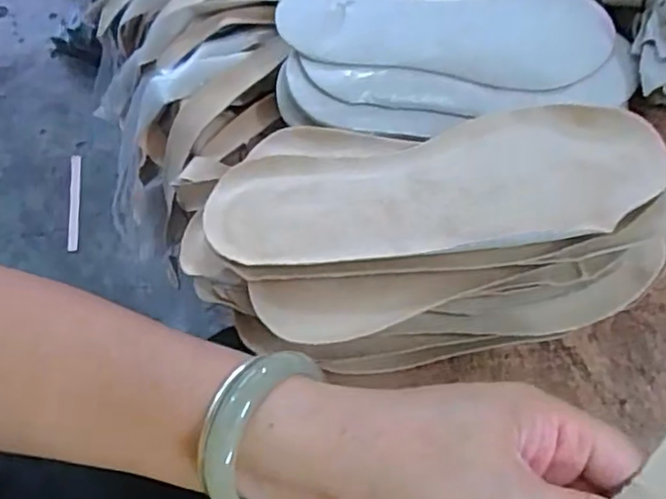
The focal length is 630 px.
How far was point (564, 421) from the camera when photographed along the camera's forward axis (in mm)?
227

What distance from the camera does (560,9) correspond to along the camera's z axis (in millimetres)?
484

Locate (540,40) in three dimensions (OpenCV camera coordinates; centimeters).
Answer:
(14.4, -14.6, 46.8)

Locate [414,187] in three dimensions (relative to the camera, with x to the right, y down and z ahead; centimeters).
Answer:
(4.3, -3.3, 34.5)

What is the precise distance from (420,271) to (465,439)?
12.0 cm

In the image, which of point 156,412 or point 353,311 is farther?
point 353,311

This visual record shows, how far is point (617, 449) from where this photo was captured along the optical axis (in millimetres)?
230

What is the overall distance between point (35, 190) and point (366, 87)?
1163 mm

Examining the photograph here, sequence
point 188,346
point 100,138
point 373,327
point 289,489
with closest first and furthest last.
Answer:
point 289,489 → point 188,346 → point 373,327 → point 100,138

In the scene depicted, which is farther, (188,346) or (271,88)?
(271,88)

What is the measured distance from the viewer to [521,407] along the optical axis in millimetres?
228

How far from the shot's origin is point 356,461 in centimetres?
21.7

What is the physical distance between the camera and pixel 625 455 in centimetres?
22.9

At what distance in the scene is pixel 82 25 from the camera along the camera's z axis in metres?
1.481

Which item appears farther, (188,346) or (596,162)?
(596,162)

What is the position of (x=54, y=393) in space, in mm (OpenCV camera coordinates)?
(-121, 62, 262)

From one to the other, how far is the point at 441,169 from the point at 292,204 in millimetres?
85

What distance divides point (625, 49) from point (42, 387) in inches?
17.59

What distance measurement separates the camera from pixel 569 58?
1.517 feet

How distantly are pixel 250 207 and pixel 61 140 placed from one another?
4.141 feet

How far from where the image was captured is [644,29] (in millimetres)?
475

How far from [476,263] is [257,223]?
113 millimetres

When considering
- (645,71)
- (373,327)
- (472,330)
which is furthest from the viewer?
(645,71)
